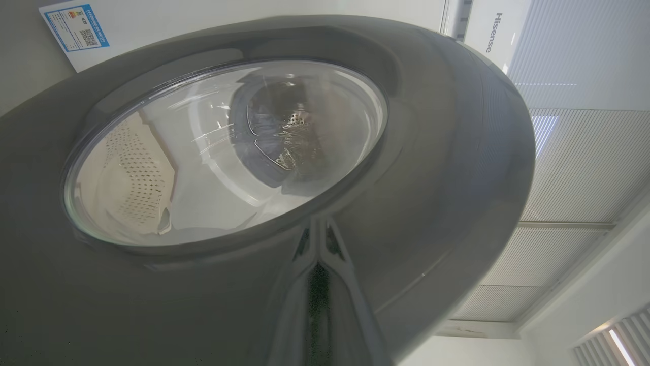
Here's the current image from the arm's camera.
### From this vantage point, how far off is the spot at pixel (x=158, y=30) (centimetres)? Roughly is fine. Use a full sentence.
From the viewpoint of this photo, the spot at pixel (x=158, y=30) is 39 cm away.

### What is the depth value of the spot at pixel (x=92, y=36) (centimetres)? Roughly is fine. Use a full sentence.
The range from the camera to the spot at pixel (x=92, y=36) is 41 cm.

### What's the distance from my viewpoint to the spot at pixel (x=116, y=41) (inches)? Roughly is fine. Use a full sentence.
In camera coordinates, the spot at pixel (x=116, y=41) has a depth of 16 in.

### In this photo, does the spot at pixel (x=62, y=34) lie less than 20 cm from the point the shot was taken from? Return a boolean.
false

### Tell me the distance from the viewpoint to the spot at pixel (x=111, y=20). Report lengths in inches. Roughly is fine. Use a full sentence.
In camera coordinates, the spot at pixel (x=111, y=20) has a depth of 15 in.

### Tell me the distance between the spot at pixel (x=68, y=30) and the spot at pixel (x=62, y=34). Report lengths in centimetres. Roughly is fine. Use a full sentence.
Measured in 3D, the distance from the spot at pixel (x=68, y=30) to the spot at pixel (x=62, y=34) is 2 cm.

